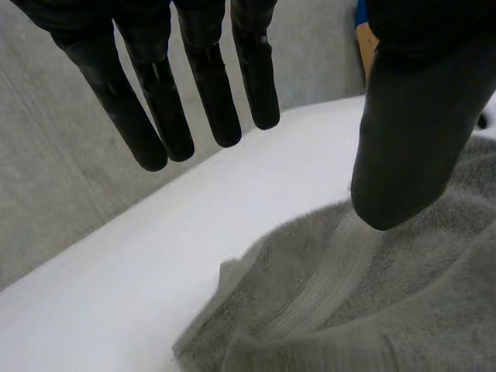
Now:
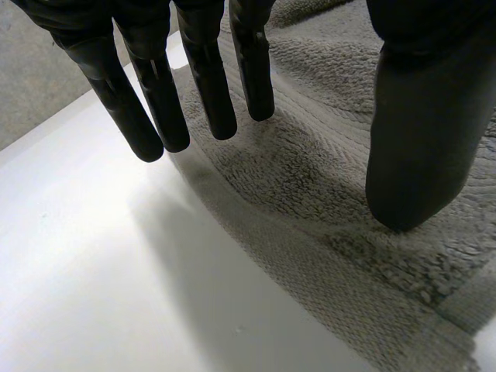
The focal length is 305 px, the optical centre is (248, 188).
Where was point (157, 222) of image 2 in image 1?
out of view
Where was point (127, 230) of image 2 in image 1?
out of view
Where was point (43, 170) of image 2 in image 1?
out of view
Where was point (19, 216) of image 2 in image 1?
out of view
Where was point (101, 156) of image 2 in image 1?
out of view
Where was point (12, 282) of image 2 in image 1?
out of view
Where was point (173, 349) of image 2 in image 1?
out of view
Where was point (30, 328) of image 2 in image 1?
out of view
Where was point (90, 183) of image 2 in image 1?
out of view
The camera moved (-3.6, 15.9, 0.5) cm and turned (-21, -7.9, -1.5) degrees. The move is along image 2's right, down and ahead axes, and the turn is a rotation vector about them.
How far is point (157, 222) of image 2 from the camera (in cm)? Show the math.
In image 1: out of view, so can't triangulate
Depth ≈ 18.0 cm
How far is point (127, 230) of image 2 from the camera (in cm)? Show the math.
In image 1: out of view, so can't triangulate
Depth ≈ 18.7 cm
